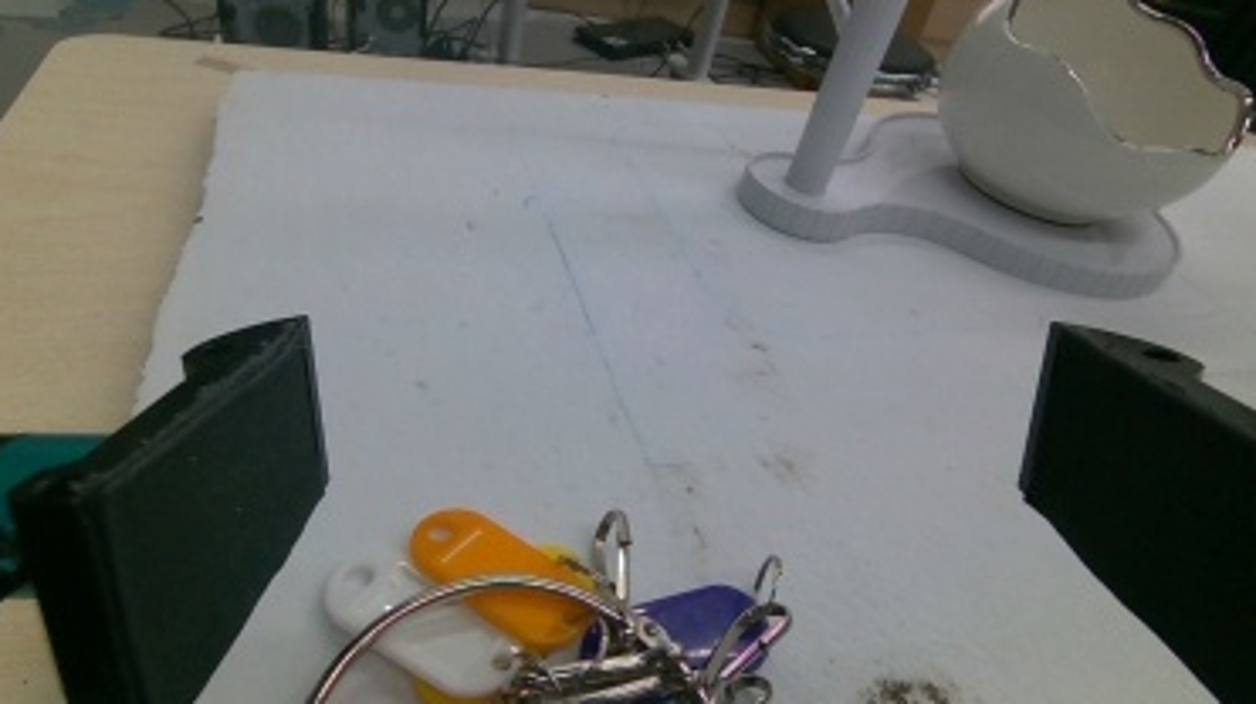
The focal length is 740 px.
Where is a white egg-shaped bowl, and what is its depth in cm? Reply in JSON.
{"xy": [1095, 116], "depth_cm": 32.0}
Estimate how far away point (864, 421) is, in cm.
25.2
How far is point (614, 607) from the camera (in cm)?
16.5
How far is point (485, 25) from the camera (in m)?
2.21
